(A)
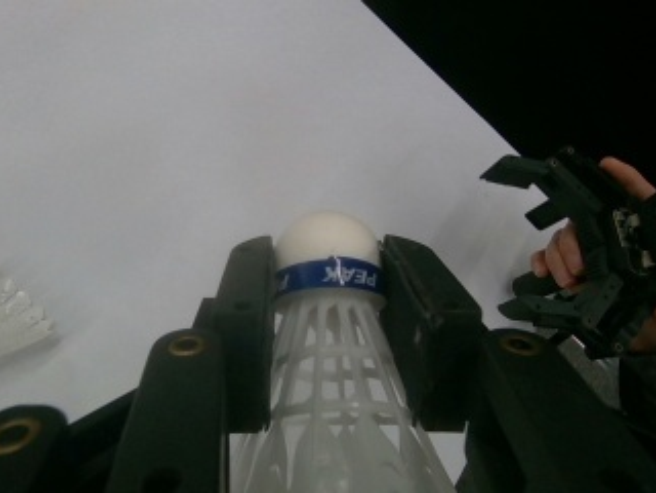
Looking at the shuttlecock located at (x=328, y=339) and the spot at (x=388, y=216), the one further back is the spot at (x=388, y=216).
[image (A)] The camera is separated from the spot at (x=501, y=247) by 43.5 cm.
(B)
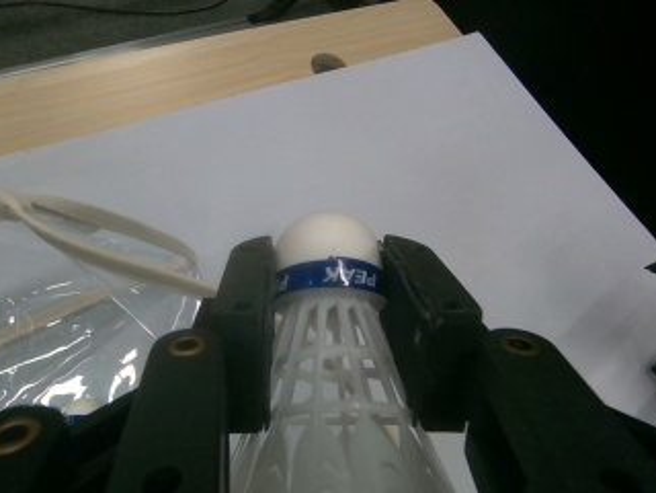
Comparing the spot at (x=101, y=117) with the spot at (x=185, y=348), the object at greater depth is the spot at (x=101, y=117).
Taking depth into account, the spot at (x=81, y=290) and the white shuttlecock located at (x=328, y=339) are 30.7 cm apart.
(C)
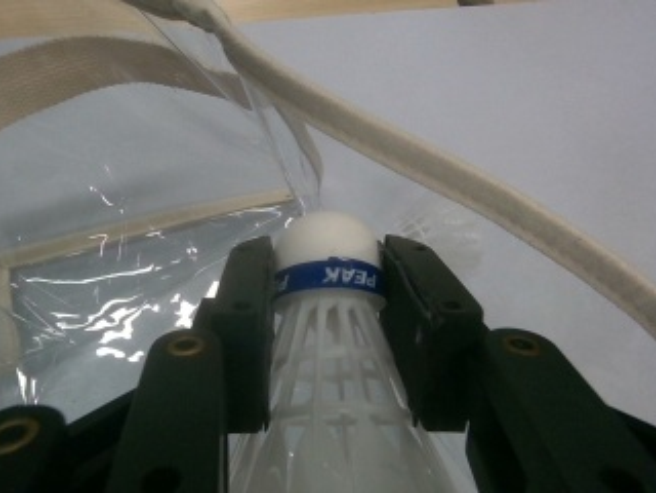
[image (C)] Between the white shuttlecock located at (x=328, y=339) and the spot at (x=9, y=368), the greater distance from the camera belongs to the spot at (x=9, y=368).
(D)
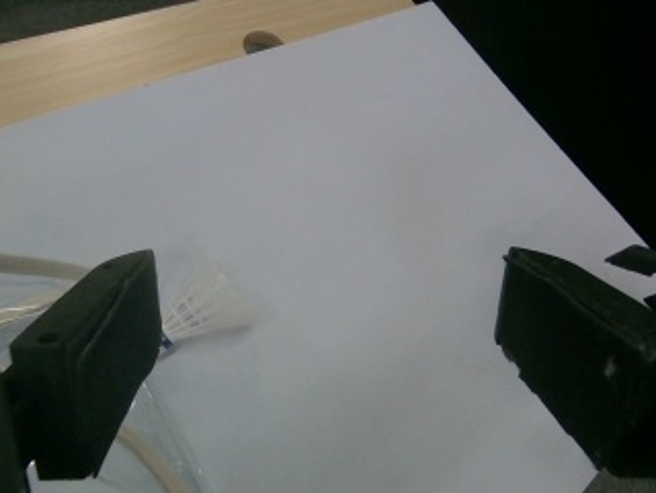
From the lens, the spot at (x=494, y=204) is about 48.6 cm away.
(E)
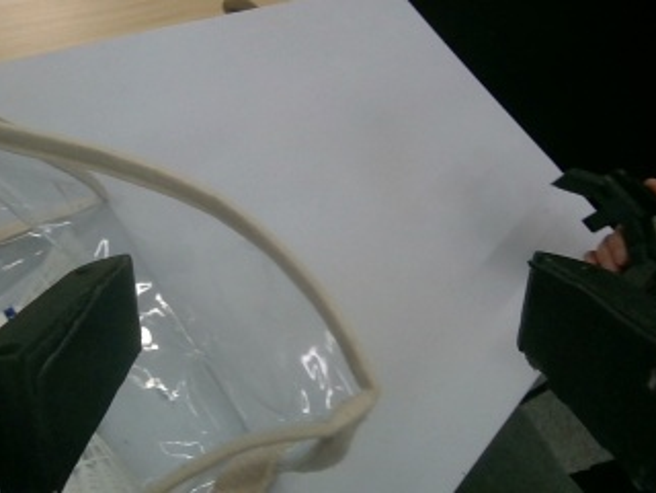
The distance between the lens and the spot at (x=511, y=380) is 43.5 cm.
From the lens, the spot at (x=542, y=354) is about 9.2 cm away.
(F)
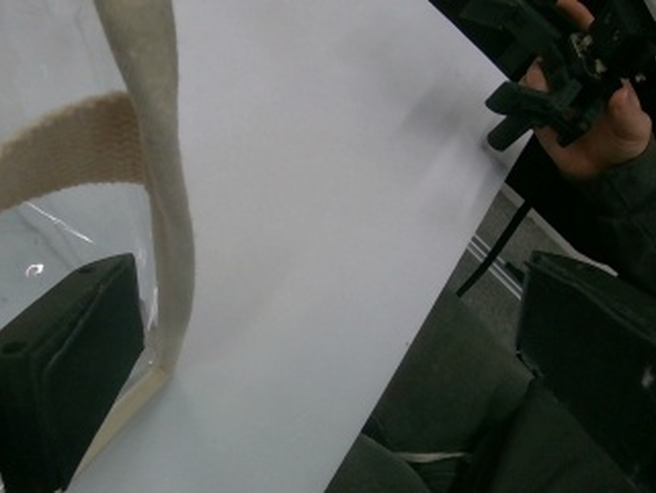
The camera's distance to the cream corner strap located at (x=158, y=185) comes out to 8.1 cm.
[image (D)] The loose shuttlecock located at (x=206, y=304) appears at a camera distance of 33.6 cm.
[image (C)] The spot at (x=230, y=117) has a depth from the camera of 31.5 cm.
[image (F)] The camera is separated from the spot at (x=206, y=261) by 26.4 cm.
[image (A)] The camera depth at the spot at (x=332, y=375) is 8.4 cm.
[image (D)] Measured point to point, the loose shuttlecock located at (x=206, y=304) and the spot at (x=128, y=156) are 14.3 cm apart.
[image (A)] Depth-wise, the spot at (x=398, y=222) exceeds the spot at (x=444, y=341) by 31.8 cm.
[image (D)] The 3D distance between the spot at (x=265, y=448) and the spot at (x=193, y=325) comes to 10.2 cm.
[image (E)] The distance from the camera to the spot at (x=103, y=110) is 36.7 cm.
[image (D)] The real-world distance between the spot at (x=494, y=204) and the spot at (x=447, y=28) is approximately 25.2 cm.
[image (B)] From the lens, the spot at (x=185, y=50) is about 48.4 cm away.
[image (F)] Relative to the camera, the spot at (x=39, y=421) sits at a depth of 5.7 cm.
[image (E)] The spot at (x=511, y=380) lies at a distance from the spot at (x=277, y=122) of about 33.6 cm.
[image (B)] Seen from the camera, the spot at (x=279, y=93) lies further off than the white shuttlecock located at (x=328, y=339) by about 38.9 cm.
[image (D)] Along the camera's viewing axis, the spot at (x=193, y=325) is 32.6 cm out.
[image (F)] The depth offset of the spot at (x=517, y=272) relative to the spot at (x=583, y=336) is 146.2 cm.
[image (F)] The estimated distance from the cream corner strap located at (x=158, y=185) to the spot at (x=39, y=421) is 4.4 cm.
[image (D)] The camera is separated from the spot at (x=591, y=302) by 7.6 cm.
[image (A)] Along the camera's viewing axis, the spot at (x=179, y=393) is 5.9 cm out.
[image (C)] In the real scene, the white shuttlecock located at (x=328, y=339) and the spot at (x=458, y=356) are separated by 2.4 cm, point to point.
